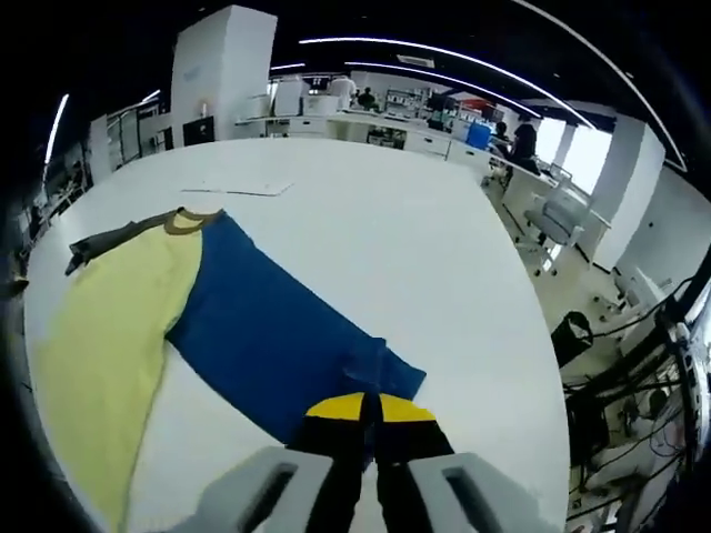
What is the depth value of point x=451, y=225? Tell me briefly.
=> Estimated at 0.390 m.
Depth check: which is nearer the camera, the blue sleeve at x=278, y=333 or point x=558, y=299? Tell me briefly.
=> Closer: the blue sleeve at x=278, y=333
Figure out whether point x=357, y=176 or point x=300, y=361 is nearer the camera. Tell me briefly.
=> Point x=300, y=361 is nearer.
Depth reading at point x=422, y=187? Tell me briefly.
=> 0.516 m or so.
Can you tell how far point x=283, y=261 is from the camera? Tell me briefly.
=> I'd say 0.264 m.
